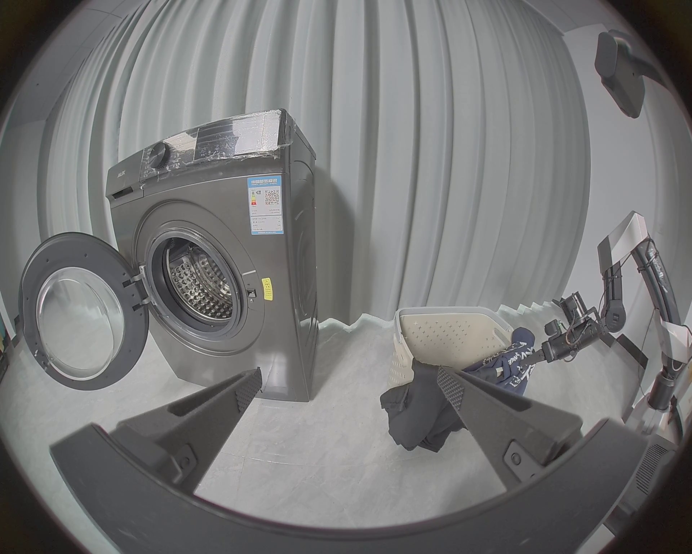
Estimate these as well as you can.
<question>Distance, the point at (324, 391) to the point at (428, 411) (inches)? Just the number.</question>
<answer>17.9</answer>
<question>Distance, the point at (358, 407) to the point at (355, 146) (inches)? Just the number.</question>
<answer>41.3</answer>
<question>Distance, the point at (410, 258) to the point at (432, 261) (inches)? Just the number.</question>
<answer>4.7</answer>
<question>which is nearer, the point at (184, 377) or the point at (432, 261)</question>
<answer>point at (184, 377)</answer>
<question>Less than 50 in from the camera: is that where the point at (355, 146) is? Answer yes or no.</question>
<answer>yes</answer>
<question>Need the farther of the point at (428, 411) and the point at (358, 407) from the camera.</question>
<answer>point at (358, 407)</answer>
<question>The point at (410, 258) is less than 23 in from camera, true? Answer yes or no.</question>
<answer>no</answer>
